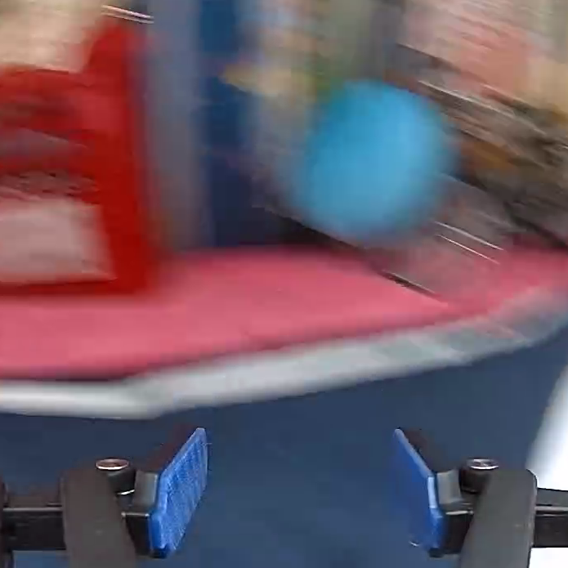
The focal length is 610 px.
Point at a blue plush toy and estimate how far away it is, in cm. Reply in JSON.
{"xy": [374, 163], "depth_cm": 28.4}
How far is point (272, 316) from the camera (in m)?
0.289
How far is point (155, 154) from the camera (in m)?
0.292
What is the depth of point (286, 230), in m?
0.329
